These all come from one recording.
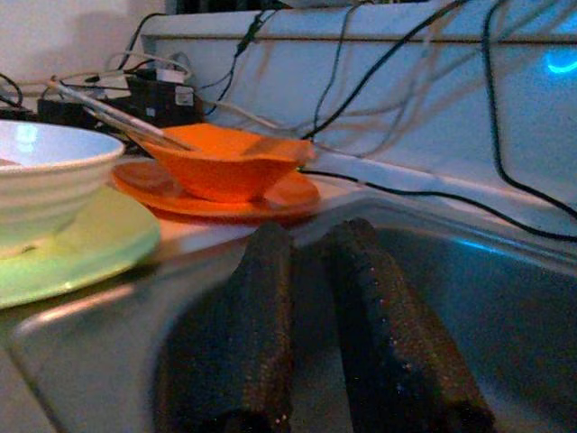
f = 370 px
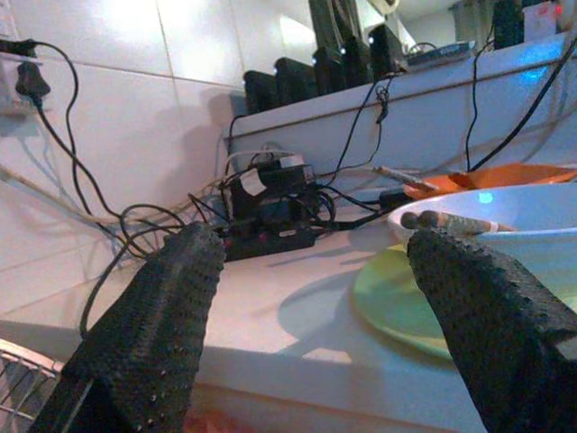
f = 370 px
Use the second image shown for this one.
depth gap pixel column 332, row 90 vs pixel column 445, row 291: 26.9 inches
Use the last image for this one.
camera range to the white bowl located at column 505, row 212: 10.5 inches
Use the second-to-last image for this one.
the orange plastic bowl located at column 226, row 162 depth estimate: 11.7 inches
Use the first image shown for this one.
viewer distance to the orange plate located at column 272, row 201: 14.4 inches
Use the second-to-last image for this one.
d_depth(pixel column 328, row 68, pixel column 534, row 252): 6.7 inches
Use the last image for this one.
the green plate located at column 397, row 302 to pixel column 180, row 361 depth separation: 6.9 inches
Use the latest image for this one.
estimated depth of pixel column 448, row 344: 3.3 inches
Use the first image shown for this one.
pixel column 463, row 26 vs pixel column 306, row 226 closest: pixel column 306, row 226
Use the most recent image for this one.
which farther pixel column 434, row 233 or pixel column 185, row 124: pixel column 185, row 124
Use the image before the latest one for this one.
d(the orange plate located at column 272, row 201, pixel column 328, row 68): 9.5 inches
